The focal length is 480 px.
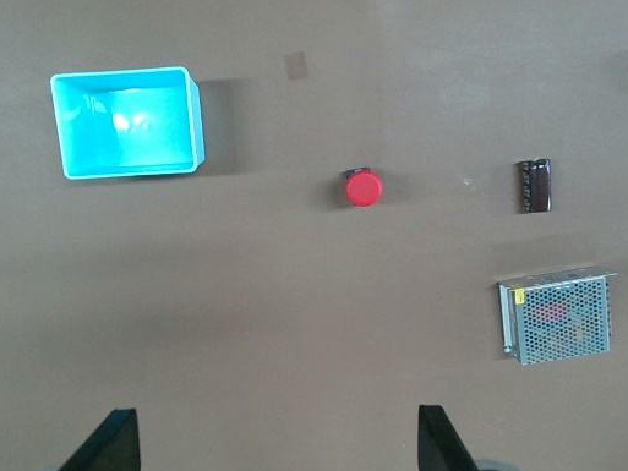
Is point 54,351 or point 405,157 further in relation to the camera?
point 54,351

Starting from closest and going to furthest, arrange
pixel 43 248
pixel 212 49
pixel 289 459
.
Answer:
pixel 212 49 < pixel 43 248 < pixel 289 459

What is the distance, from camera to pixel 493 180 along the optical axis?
0.576 m

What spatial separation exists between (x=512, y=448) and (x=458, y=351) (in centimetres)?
16.2

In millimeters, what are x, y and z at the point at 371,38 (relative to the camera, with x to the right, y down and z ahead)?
(66, -227, 547)

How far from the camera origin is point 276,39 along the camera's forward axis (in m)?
0.547

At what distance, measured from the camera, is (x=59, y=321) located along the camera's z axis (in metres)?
0.606

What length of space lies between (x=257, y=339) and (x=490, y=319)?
0.983 ft

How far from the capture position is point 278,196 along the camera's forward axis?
57.9cm

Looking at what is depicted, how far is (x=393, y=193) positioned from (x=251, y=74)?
0.722 feet

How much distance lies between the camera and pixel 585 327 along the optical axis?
57.5 cm

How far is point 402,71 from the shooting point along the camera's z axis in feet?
1.816

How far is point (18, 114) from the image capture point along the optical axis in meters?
0.561

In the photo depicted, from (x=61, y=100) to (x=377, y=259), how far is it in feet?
1.306

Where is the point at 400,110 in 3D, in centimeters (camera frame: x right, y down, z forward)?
(10.3, -14.8, 56.1)

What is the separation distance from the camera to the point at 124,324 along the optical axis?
0.607 meters

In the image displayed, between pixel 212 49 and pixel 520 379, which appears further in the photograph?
pixel 520 379

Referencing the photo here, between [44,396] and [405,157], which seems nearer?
[405,157]

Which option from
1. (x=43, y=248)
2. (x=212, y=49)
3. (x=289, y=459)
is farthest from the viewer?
(x=289, y=459)

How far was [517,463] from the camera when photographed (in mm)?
642

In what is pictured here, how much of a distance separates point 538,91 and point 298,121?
285 mm

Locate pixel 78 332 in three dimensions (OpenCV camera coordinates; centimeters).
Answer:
(-30.4, 12.5, 60.8)

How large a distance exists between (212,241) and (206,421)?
0.246 meters
